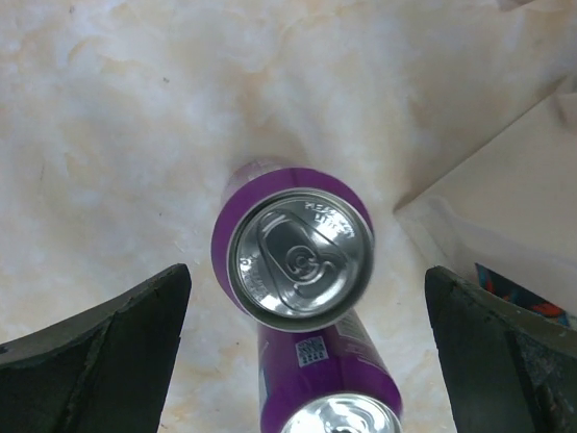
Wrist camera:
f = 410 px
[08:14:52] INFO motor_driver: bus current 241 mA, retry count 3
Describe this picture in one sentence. Two drink cans with silver tops are on a pale, marbled surface between two dark gripper fingers, with a light-coloured item at the right.
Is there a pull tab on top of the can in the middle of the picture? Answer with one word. Yes
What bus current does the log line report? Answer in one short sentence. The log line reports a bus current of 241 mA.
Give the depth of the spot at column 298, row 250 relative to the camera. around 14.7cm
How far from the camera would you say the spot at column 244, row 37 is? around 23.6cm
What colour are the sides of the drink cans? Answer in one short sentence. The sides of the cans are purple.
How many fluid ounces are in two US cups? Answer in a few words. 16 US fluid ounces
